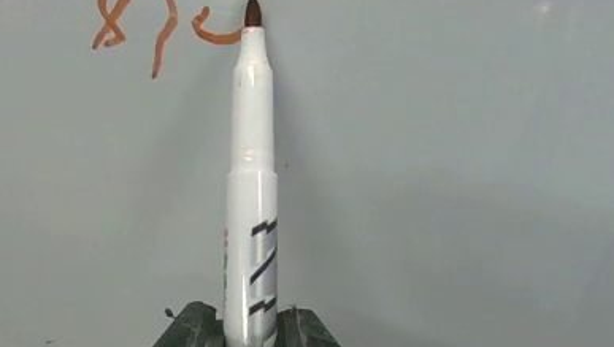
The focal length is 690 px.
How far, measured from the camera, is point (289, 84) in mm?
151

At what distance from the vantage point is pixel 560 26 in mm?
136

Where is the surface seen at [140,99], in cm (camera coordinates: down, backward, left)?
(-1.7, -15.8, 3.9)

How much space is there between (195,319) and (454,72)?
71 mm

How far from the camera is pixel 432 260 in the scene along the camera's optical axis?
169 millimetres

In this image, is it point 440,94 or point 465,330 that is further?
point 465,330

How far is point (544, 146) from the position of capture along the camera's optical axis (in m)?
0.149

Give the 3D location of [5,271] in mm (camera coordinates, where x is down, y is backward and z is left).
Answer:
(29, -197, 90)

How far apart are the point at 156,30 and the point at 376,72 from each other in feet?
0.157

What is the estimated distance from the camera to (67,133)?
0.167 meters

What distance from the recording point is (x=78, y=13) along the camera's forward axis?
150mm

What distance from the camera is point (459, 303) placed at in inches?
6.87

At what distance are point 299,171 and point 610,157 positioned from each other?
0.066 metres

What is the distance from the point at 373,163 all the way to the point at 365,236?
21 millimetres

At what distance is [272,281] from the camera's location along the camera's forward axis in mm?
123

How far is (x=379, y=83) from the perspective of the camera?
14.7cm

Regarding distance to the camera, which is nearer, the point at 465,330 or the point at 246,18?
the point at 246,18

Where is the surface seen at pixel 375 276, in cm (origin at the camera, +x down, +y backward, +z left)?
(2.6, -17.4, -1.7)

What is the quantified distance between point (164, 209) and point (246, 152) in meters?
0.054

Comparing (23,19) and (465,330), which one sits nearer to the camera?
(23,19)
